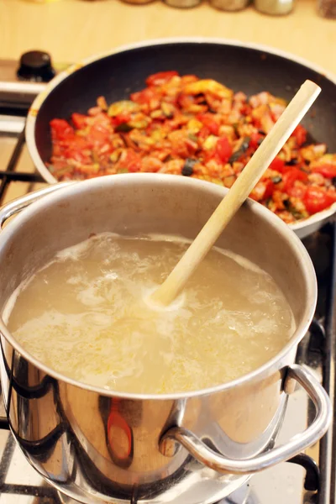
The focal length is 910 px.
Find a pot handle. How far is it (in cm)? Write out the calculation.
Position in the image: (270, 454)
Endpoints: (163, 454), (329, 406)
Span in the image = sqrt((329 - 163)^2 + (454 - 406)^2) = 173 px
Actual span: about 10.0 cm
Depth = focal length * actual span / span in the image = 910 * 10.0 / 173 = 52.6 cm
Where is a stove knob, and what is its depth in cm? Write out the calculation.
Position in the image: (35, 67)
Endpoints: (20, 64), (55, 71)
Span in the image = sqrt((55 - 20)^2 + (71 - 64)^2) = 36 px
Actual span: about 3.8 cm
Depth = focal length * actual span / span in the image = 910 * 3.8 / 36 = 96.1 cm
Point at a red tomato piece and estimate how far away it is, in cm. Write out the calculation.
Position in the image: (160, 77)
Endpoints: (146, 82), (177, 72)
Span in the image = sqrt((177 - 146)^2 + (82 - 72)^2) = 33 px
Actual span: about 3.7 cm
Depth = focal length * actual span / span in the image = 910 * 3.7 / 33 = 102.0 cm
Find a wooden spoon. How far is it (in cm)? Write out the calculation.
Position in the image: (237, 195)
Endpoints: (158, 304), (314, 84)
Span in the image = sqrt((314 - 158)^2 + (304 - 84)^2) = 270 px
Actual span: about 18.5 cm
Depth = focal length * actual span / span in the image = 910 * 18.5 / 270 = 62.4 cm
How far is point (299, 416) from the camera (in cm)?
70.1
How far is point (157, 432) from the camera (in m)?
0.534
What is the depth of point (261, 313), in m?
0.654
